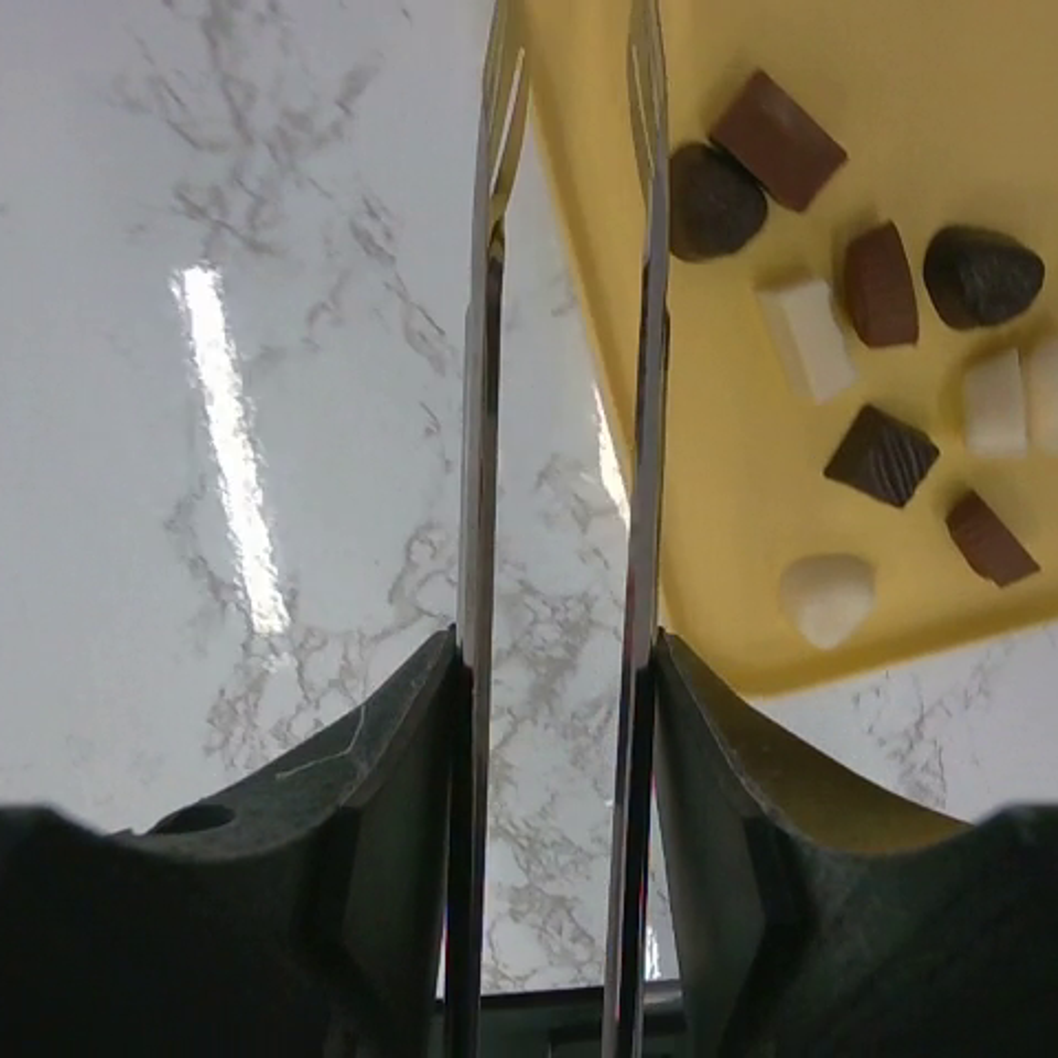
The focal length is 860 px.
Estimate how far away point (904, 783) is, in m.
0.341
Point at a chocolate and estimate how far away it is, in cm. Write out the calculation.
Position in the image: (768, 131)
Opposite edges: (734, 101), (823, 187)
Apparent size = sqrt((823 - 734)^2 + (187 - 101)^2) = 124 px
True size ≈ 3.4 cm
Distance = focal length * true size / apparent size = 860 * 3.4 / 124 = 23.6 cm
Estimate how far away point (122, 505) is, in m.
0.283
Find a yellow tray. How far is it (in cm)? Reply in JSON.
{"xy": [1037, 122], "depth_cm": 25.4}
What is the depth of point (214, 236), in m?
0.255
